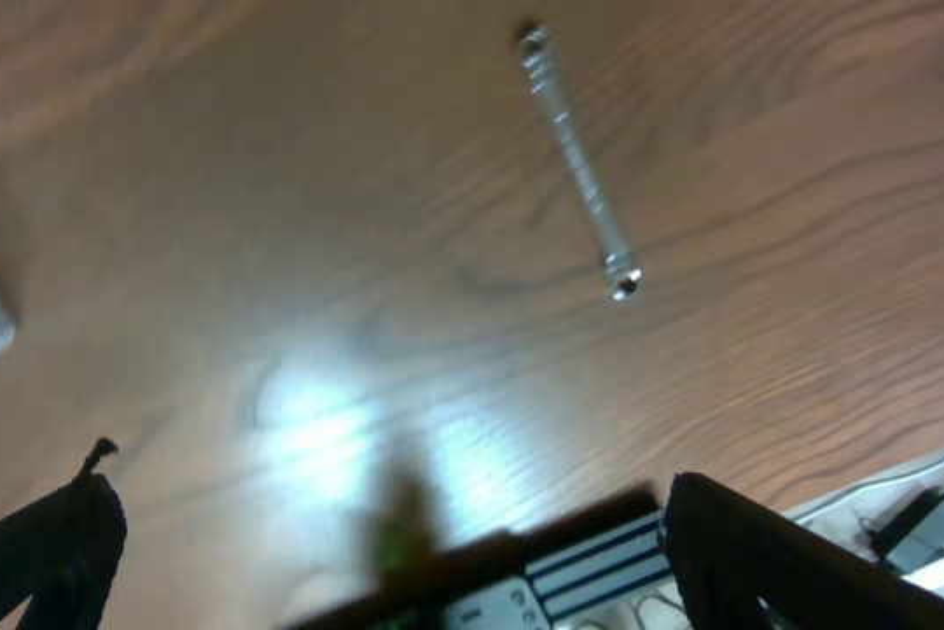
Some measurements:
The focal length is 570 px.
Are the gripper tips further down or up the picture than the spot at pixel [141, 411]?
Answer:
In the picture, the gripper tips appear further down.
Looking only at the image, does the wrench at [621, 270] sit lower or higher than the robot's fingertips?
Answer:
The wrench at [621, 270] is higher in the image.
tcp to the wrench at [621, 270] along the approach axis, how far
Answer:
Close to 25.4 cm.
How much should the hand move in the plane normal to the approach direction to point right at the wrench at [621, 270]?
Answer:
The gripper should go 14.1 cm to the right and 4.9 cm down.
